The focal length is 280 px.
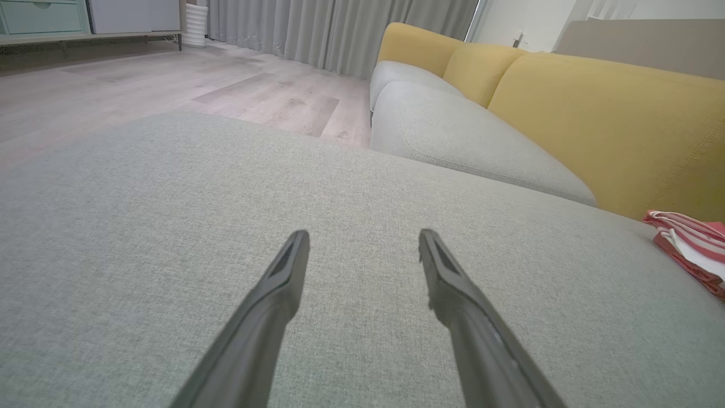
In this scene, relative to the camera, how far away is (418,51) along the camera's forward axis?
2522 mm

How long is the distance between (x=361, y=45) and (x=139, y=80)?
8.192 ft

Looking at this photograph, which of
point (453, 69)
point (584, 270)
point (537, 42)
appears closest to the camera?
point (584, 270)

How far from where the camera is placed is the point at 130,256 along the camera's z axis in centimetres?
18.1

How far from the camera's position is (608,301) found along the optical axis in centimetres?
25.4

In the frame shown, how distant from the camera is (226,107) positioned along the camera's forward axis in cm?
150.8

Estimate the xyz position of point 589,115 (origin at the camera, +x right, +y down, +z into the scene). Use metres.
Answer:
(0.714, -0.317, 0.841)

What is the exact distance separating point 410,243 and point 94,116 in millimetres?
1481

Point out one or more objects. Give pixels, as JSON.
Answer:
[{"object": "garment", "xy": [691, 244]}]

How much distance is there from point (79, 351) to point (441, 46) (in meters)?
2.97

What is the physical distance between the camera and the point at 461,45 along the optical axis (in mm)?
2398

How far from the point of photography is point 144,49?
7.102 feet

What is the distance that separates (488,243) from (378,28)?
3645 millimetres

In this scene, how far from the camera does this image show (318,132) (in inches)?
60.11

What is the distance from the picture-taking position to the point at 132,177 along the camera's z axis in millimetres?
248

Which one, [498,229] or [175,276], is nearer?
[175,276]

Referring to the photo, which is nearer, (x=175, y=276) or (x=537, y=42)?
(x=175, y=276)

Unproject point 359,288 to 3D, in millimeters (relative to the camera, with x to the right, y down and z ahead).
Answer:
(-2, 53, 203)
